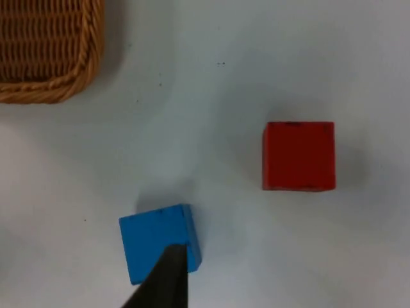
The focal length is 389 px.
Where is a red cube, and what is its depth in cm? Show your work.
Pixel: (299, 156)
Edges: (299, 121), (299, 190)
Apparent span = 190 - 121 = 69 px
Actual span ≈ 5.1 cm
Depth = focal length × actual span / apparent span = 389 × 5.1 / 69 = 28.8 cm
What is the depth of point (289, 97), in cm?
34.0
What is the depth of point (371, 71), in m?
0.337
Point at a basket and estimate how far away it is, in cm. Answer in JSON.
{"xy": [45, 57], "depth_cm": 34.8}
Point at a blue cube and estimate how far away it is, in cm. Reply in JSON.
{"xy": [157, 243], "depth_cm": 28.5}
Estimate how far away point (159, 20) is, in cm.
35.7
